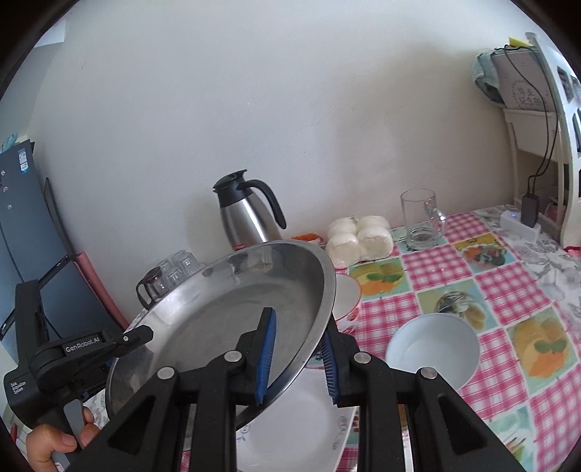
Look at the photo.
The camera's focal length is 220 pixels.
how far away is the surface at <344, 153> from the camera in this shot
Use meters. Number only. 0.521
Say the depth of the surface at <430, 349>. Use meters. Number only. 0.223
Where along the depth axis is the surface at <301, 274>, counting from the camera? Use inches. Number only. 6.7
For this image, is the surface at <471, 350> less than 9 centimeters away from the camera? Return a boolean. false
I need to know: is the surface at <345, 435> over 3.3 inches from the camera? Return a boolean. true
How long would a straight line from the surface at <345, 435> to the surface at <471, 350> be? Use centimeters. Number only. 16.7
